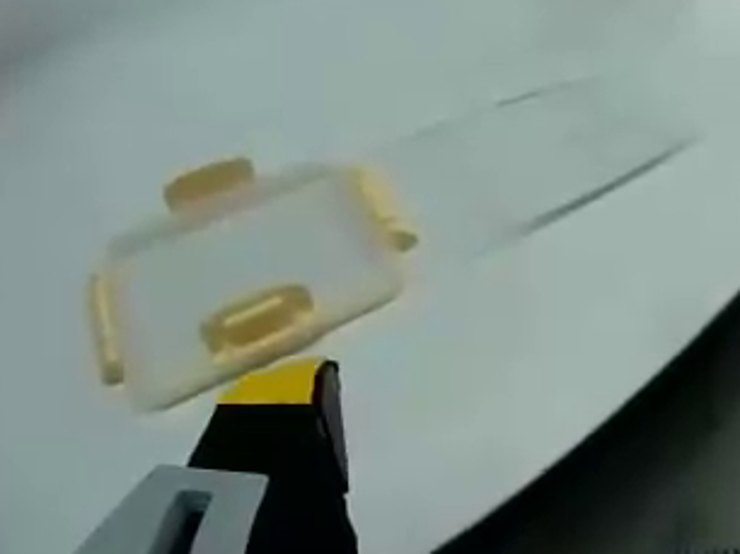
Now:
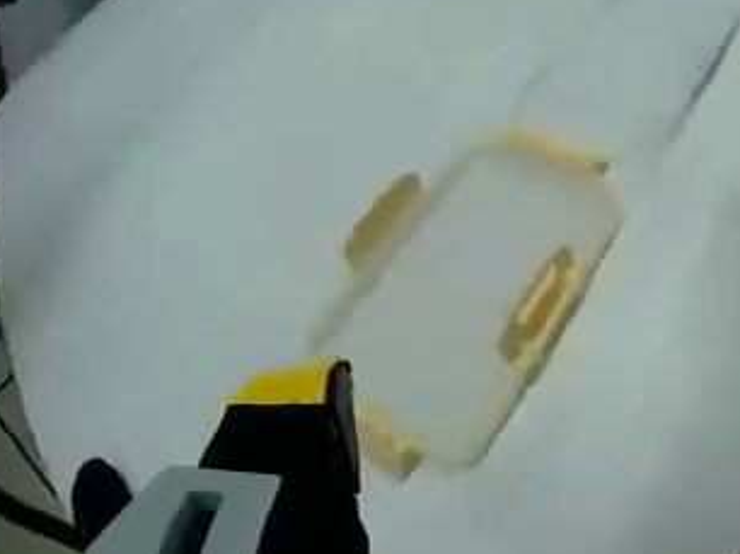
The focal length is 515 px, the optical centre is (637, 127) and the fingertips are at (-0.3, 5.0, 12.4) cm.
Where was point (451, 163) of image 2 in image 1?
[296, 170]
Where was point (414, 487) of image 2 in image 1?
[111, 394]
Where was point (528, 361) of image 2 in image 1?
[227, 360]
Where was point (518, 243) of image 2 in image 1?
[283, 263]
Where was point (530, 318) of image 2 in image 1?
[237, 326]
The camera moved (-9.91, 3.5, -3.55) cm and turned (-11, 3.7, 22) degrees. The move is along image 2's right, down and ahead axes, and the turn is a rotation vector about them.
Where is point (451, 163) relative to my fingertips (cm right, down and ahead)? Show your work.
Match in image 1: (296, 170)
Lens distortion: too large to triangulate
Depth by eye: about 30.5 cm
Right of the camera: about -11.6 cm
Down from the camera: about 2.2 cm
From the fingertips = (right, down, depth) - fingertips = (-11.6, 2.2, 30.5) - (-0.3, 5.0, 12.4) = (-11.3, -2.8, 18.1) cm
Between the fingers? no
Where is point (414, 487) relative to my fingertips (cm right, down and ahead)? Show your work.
Match in image 1: (111, 394)
Lens distortion: too large to triangulate
Depth by eye: about 16.8 cm
Right of the camera: about -9.7 cm
Down from the camera: about 15.7 cm
From the fingertips = (right, down, depth) - fingertips = (-9.7, 15.7, 16.8) - (-0.3, 5.0, 12.4) = (-9.4, 10.7, 4.4) cm
Between the fingers? no
